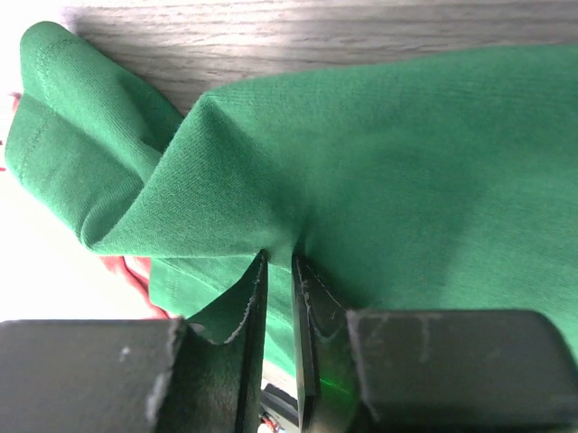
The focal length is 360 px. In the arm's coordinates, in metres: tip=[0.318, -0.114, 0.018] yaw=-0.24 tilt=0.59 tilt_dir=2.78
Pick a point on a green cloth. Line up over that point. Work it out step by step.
Green cloth: pixel (420, 176)
Where the gripper would land: (281, 261)
Gap right in the picture ≈ 0.042 m
Gap up in the picture ≈ 0.066 m
Picture right, in the arm's axes = (cos(yaw), sin(yaw)) = (cos(-0.24), sin(-0.24)) = (0.971, -0.238)
Picture up, in the arm's axes = (-sin(yaw), cos(yaw)) = (0.238, 0.971)
Move = gap right × picture right + gap up × picture up = 0.042 × (0.971, -0.238) + 0.066 × (0.238, 0.971) = (0.056, 0.054) m
Target = tip + move = (0.318, -0.114) + (0.056, 0.054) = (0.374, -0.060) m
Distance to move = √(0.056² + 0.054²) = 0.078 m
Already lined up (within 0.02 m)? 0.078 ≥ 0.02, so no
